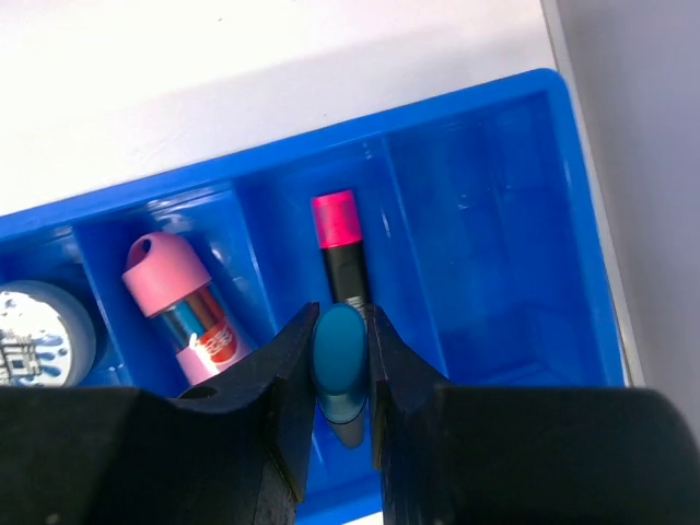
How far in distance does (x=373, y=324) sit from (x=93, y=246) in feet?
0.582

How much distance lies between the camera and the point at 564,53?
0.302 meters

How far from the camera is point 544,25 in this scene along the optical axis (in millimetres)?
289

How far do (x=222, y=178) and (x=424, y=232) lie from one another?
0.479 ft

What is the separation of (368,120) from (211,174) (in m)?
0.076

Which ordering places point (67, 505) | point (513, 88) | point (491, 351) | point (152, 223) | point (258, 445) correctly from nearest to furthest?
point (67, 505) < point (258, 445) < point (513, 88) < point (152, 223) < point (491, 351)

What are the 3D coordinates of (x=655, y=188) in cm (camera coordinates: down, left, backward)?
(-4.9, -20.4, -29.3)

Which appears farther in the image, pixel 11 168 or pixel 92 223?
pixel 11 168

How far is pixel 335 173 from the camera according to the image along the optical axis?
0.280m

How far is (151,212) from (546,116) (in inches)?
9.14

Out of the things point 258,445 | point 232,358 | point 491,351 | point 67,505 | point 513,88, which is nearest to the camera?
point 67,505

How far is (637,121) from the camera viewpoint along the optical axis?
0.948ft

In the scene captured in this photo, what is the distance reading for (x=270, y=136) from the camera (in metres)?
0.275

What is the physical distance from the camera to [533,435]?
0.032m

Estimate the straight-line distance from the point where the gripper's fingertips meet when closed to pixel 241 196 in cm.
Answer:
11.6

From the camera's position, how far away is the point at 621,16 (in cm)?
27.5

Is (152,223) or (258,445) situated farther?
(152,223)

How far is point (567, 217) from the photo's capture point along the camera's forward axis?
226 mm

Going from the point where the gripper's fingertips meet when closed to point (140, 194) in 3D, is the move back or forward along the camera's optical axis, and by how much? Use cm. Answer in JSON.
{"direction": "forward", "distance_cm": 4.1}

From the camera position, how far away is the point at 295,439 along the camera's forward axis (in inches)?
4.12

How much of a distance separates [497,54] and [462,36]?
1.05 inches

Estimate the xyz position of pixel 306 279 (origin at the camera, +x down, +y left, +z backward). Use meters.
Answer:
(0.013, 0.035, -0.286)

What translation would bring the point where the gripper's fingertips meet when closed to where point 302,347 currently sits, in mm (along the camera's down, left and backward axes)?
(3, 9, 41)

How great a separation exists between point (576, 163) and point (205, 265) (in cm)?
22.5

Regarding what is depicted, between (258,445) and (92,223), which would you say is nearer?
(258,445)

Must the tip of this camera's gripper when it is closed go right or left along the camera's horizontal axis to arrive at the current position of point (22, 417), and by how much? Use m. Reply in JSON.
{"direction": "left", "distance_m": 0.020}

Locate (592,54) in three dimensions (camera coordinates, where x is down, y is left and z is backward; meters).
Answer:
(-0.148, -0.167, -0.305)
